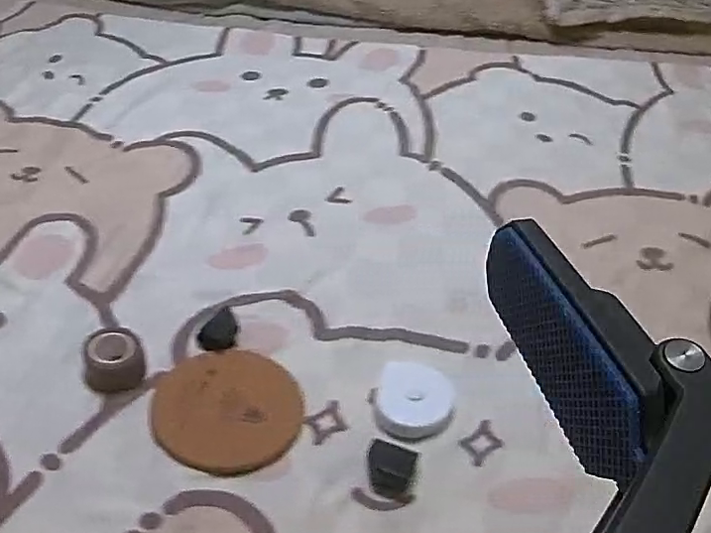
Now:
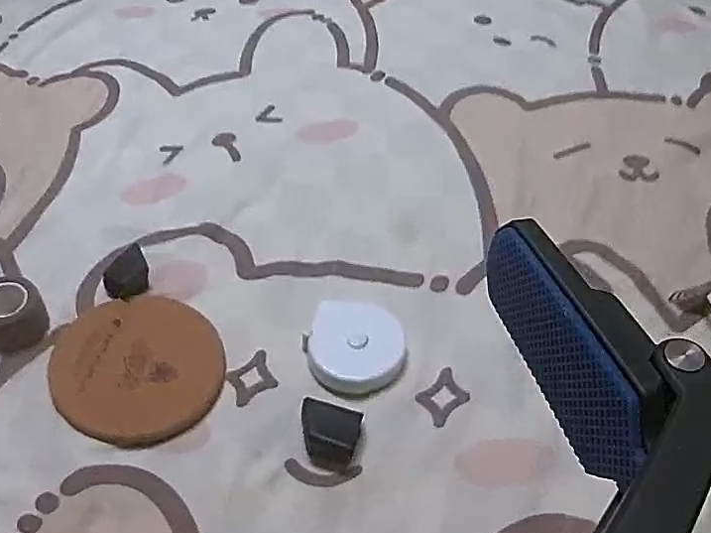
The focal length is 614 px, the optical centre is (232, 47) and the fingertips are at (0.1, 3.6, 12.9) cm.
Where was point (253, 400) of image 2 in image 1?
[327, 440]
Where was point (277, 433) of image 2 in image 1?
[346, 467]
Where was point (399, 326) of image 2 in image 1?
[449, 384]
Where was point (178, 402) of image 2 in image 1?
[265, 440]
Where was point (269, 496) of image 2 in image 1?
[339, 518]
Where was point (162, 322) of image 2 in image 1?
[250, 373]
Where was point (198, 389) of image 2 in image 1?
[282, 430]
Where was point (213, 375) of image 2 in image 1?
[294, 419]
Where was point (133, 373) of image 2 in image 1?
[226, 415]
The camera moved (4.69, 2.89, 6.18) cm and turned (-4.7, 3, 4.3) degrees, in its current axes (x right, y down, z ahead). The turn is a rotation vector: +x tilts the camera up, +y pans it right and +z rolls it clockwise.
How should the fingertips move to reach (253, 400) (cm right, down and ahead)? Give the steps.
In image 1: (327, 440)
Lens distortion: too large to triangulate
Estimated depth ≈ 27.4 cm
Right of the camera ≈ 1.1 cm
Down from the camera ≈ 17.8 cm
Offset = (right, down, depth) − fingertips = (1.1, 17.8, 27.4) − (0.1, 3.6, 12.9) = (1.0, 14.2, 14.5) cm
Between the fingers? no
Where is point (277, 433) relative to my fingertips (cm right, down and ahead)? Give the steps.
In image 1: (346, 467)
Lens distortion: too large to triangulate
Estimated depth ≈ 25.6 cm
Right of the camera ≈ 2.2 cm
Down from the camera ≈ 18.8 cm
Offset = (right, down, depth) − fingertips = (2.2, 18.8, 25.6) − (0.1, 3.6, 12.9) = (2.1, 15.2, 12.7) cm
Between the fingers? no
